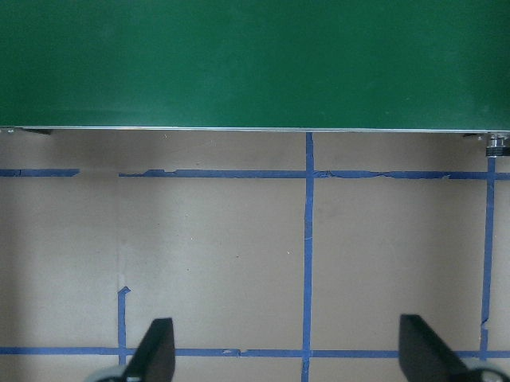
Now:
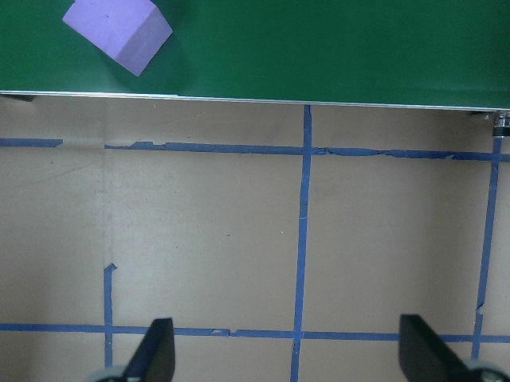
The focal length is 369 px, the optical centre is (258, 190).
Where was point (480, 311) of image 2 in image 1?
[484, 326]
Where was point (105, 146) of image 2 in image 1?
[119, 175]
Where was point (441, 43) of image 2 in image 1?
[431, 72]
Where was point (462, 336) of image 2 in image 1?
[469, 352]
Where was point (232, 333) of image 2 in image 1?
[242, 352]
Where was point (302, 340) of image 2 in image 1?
[311, 358]
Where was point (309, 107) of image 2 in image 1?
[311, 134]
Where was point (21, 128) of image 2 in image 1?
[41, 159]
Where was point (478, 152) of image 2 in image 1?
[473, 171]
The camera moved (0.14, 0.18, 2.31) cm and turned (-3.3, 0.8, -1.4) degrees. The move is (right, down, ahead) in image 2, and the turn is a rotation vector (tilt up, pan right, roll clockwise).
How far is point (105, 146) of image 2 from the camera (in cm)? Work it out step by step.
Match in image 1: (119, 175)
Lens distortion: small
Corrected for the turn = (119, 175) rotated by (3.3, -0.8, 1.4) degrees = (113, 150)
Shift in x = 113 - 105 = 8 px, too small to triangulate
Depth by eye ~ 45.5 cm
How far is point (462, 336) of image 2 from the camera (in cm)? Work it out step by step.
Match in image 1: (469, 352)
Lens distortion: small
Corrected for the turn = (469, 352) rotated by (3.3, -0.8, 1.4) degrees = (454, 331)
Shift in x = 454 - 462 = -8 px, too small to triangulate
Depth by eye ~ 48.6 cm
